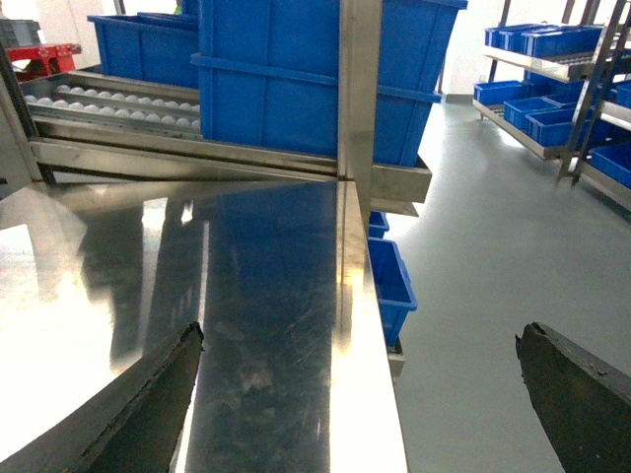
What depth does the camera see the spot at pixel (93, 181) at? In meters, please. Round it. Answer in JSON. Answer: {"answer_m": 0.77}
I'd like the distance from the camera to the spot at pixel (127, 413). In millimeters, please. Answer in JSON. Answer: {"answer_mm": 72}
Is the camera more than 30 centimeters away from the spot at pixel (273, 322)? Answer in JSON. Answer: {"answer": true}
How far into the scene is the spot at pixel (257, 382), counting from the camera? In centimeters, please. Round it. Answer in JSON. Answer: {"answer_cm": 35}
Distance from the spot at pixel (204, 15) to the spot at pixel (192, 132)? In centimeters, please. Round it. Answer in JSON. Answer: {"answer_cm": 30}
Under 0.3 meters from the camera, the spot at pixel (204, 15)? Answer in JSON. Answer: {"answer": false}
